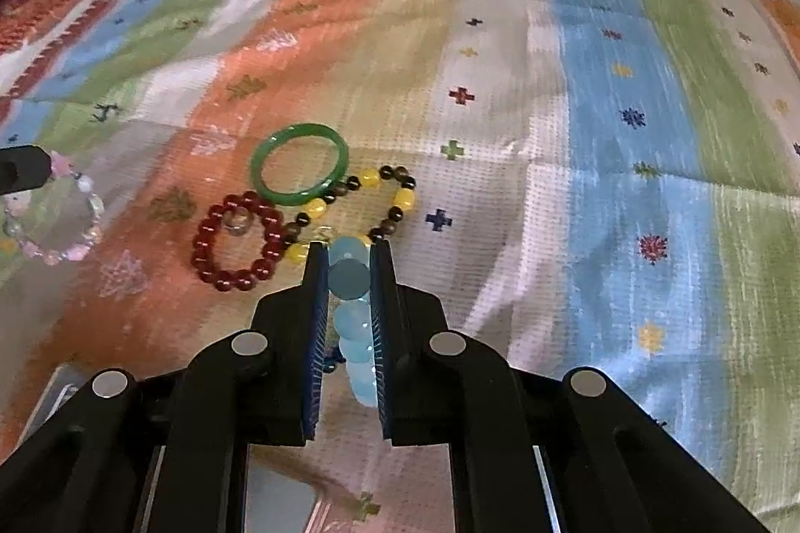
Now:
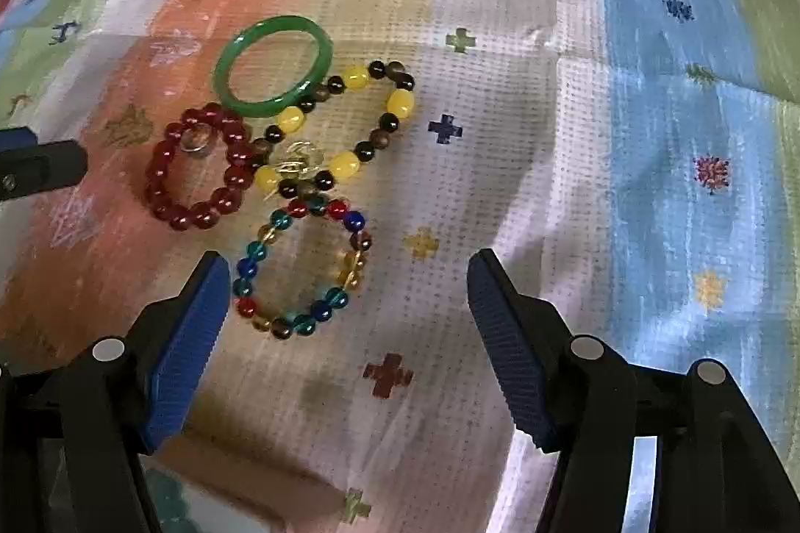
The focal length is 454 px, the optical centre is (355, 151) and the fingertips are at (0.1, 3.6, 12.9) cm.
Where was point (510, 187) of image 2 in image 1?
[488, 264]
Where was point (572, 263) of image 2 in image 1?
[536, 319]
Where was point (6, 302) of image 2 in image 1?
[52, 341]
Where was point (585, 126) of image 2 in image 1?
[548, 217]
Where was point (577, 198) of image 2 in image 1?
[540, 272]
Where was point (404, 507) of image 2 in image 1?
[407, 504]
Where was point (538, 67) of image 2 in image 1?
[512, 171]
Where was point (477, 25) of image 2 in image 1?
[465, 138]
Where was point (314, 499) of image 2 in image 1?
[333, 501]
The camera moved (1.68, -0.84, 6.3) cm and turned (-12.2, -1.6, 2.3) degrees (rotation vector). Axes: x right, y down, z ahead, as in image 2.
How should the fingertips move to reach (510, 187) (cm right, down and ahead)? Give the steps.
In image 1: (488, 264)
Lens distortion: too large to triangulate
Depth by eye ≈ 19.6 cm
Right of the camera ≈ 7.0 cm
Down from the camera ≈ 1.6 cm
Offset = (right, down, depth) - fingertips = (7.0, 1.6, 19.6) - (0.1, 3.6, 12.9) = (6.9, -2.0, 6.7) cm
Between the fingers? no
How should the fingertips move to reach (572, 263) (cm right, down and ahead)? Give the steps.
In image 1: (536, 319)
Lens distortion: too large to triangulate
Depth by eye ≈ 17.3 cm
Right of the camera ≈ 9.2 cm
Down from the camera ≈ 4.8 cm
Offset = (right, down, depth) - fingertips = (9.2, 4.8, 17.3) - (0.1, 3.6, 12.9) = (9.1, 1.2, 4.4) cm
Between the fingers? no
